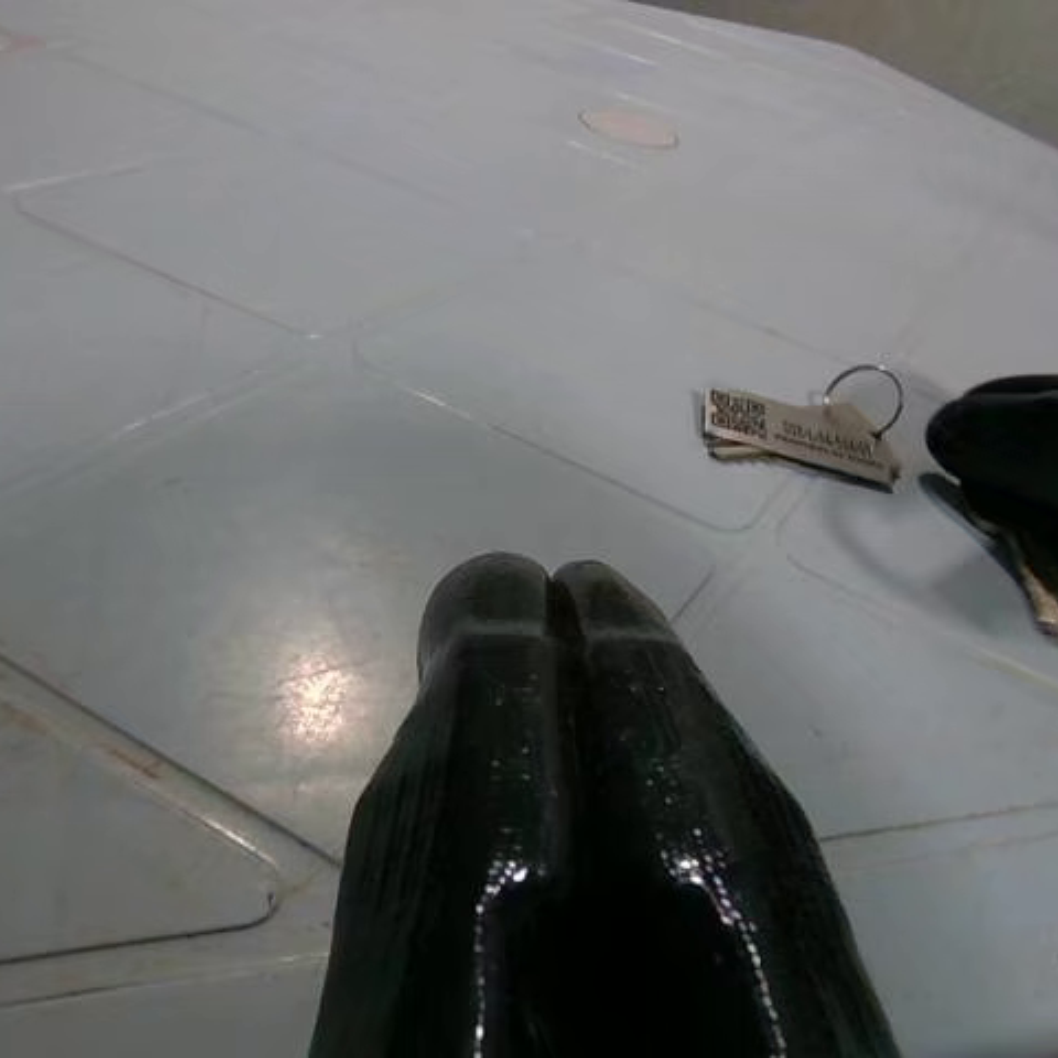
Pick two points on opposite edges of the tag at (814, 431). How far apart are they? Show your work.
Real size ≈ 5.0 cm
Edges: (706, 402), (891, 452)
Size in the image = √((891 − 706)² + (452 − 402)²) = 192 px
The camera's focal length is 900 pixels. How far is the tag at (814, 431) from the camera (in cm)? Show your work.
Depth = focal length × real size ÷ size in the image = 900 × 5.0 ÷ 192 = 23.4 cm
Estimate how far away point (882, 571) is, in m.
0.196
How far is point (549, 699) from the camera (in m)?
0.070
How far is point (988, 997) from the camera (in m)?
0.125
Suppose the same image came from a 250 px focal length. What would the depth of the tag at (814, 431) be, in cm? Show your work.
Depth = focal length × real size ÷ size in the image = 250 × 5.0 ÷ 192 = 6.5 cm
